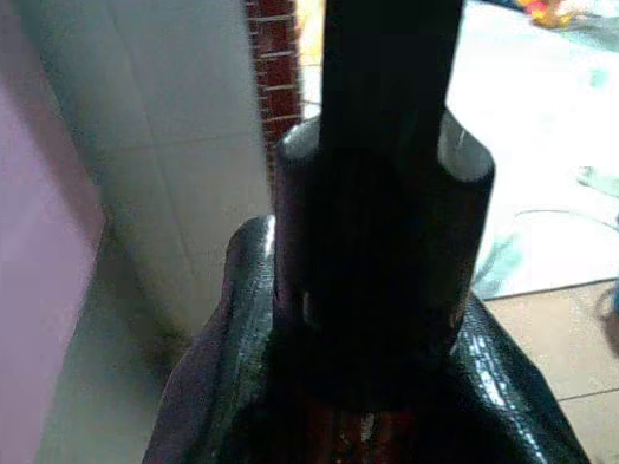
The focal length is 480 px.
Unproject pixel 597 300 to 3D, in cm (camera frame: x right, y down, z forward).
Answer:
(65.3, 15.6, 109.0)

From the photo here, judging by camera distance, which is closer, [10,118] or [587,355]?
[10,118]

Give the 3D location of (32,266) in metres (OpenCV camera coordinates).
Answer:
(-0.267, 0.033, 0.464)

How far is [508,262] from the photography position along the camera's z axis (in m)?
1.21

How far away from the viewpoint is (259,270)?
0.07 meters

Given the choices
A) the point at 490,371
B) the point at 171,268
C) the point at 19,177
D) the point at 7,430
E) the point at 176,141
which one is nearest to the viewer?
the point at 490,371

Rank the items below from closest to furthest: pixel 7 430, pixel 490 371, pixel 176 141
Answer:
pixel 490 371 → pixel 7 430 → pixel 176 141

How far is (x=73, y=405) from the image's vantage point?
504mm

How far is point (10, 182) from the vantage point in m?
0.46

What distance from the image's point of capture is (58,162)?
0.57m

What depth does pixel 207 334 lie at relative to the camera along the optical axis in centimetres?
6.6

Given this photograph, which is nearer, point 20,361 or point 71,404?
point 20,361

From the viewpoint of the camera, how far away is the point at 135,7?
65.1 centimetres

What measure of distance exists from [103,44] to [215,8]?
0.540ft

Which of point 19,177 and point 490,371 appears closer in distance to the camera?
point 490,371

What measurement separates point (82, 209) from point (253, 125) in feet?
0.96

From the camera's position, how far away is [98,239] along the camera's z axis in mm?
656

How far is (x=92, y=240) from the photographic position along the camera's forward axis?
631 mm

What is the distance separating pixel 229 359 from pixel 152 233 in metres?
0.87

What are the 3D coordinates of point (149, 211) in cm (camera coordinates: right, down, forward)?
(-28.3, -3.5, 85.7)

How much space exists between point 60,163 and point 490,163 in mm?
618

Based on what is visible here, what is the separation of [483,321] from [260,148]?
0.76 meters
